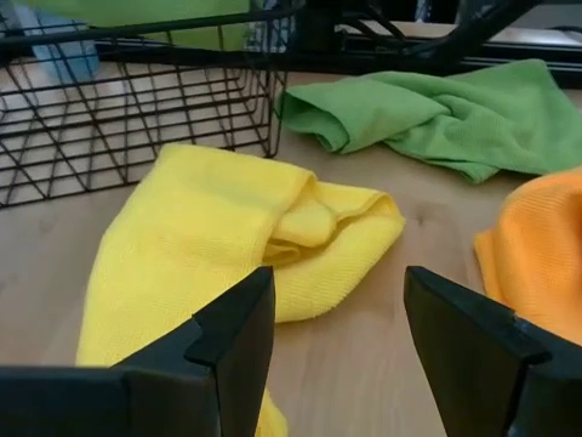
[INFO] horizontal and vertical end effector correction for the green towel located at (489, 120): right: 140 mm, then up: 25 mm
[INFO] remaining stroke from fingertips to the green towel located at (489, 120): 229 mm
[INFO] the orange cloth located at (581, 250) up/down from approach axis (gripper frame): down: 33 mm
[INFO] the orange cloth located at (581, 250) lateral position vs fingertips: right: 144 mm
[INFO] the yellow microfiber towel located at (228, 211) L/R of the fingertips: left
